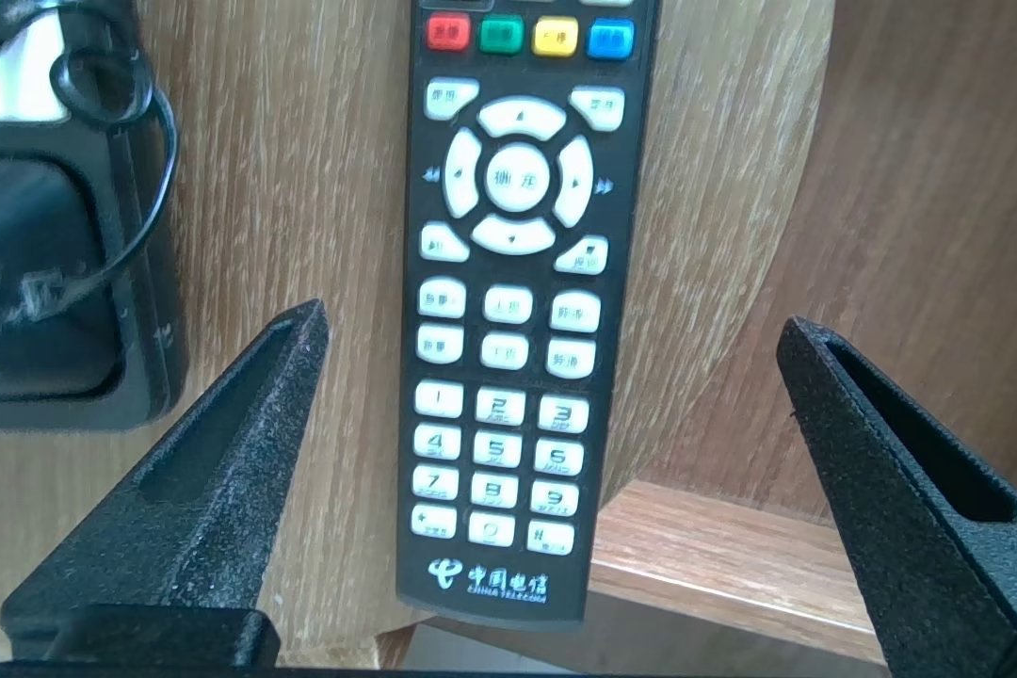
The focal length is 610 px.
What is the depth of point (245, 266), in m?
0.162
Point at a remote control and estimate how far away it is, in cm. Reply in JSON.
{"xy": [532, 69], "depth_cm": 12.2}
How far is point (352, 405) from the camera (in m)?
0.171
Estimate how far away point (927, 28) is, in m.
0.207
